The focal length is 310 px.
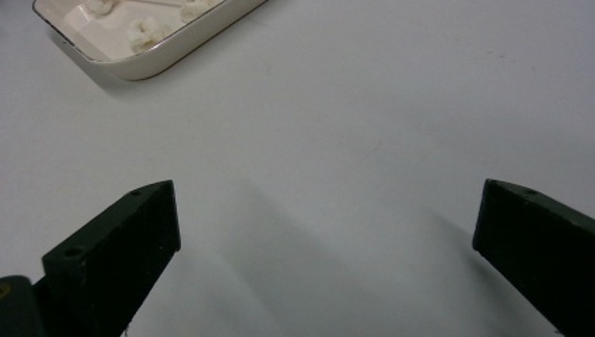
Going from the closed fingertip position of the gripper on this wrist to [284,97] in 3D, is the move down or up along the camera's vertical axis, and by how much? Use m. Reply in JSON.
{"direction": "up", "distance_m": 0.042}

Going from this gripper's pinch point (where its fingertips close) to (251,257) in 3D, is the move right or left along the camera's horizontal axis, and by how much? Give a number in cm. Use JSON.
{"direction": "left", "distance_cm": 2.5}

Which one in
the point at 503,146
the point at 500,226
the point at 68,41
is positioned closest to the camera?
the point at 500,226

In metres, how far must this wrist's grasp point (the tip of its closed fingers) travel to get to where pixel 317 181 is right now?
0.01

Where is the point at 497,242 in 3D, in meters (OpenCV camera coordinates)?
(0.052, 0.019, 0.079)

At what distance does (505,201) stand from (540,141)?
0.07 metres

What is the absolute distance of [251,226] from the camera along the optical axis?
116 millimetres

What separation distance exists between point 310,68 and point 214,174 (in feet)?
0.26

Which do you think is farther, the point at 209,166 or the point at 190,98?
the point at 190,98

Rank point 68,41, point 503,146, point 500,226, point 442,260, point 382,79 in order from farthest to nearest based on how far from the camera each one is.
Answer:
point 68,41, point 382,79, point 503,146, point 442,260, point 500,226

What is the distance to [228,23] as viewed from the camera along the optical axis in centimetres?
19.3

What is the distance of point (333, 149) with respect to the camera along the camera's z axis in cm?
13.2

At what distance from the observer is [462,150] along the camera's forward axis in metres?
0.12

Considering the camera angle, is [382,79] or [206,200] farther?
[382,79]

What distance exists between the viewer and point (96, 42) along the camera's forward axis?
0.21 m

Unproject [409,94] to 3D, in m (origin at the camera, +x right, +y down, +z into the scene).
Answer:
(0.053, -0.035, 0.144)

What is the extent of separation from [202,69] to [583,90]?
0.614ft

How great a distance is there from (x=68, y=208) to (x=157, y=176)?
0.135ft

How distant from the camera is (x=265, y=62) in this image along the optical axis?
172mm

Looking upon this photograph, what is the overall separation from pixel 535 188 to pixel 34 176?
0.720ft

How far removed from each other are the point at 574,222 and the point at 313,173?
8.2 centimetres

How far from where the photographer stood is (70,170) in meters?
0.15

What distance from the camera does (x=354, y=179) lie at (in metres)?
0.12

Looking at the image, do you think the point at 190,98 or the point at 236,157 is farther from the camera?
the point at 190,98

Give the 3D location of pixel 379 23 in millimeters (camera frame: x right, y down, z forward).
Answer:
(48, -85, 178)

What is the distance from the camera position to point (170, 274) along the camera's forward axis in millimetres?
110

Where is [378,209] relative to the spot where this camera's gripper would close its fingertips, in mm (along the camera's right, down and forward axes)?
(21, 9, 1)
